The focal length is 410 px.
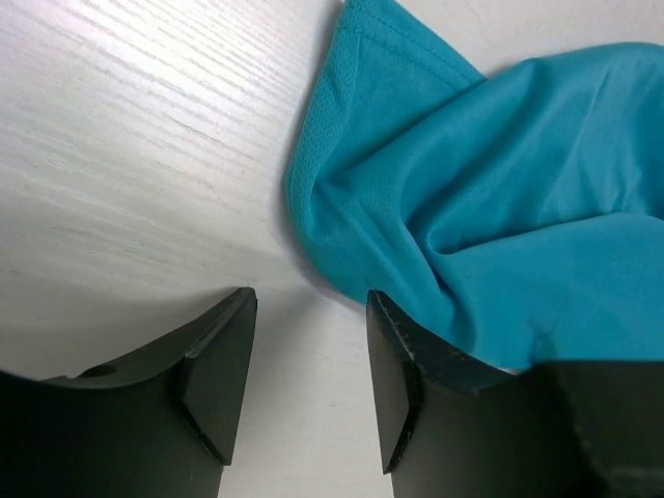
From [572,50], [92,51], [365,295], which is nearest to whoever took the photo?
[92,51]

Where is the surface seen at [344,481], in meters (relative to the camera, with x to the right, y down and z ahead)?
(0.011, 0.117, 0.207)

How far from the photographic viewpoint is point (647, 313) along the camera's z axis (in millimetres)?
296

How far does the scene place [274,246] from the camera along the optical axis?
15.1cm

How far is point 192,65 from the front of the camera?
0.122 metres

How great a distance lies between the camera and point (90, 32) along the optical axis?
10.6 cm

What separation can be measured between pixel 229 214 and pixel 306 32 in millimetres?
67

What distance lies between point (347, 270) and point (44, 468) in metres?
0.121

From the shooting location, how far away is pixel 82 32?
0.105m

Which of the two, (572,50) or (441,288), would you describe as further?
(572,50)

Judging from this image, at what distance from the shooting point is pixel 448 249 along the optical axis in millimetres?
186

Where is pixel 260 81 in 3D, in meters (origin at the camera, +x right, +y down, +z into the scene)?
(-0.021, -0.057, 0.134)

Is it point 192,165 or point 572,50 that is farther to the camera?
point 572,50

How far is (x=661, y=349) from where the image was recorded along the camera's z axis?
0.315 m

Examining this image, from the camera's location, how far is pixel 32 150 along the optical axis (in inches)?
4.16

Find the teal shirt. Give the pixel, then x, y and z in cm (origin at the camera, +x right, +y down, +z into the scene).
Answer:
(488, 187), at (7.4, -3.0, 18.4)

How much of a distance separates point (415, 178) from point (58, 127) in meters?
0.120

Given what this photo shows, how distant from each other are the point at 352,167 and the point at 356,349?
0.275 ft
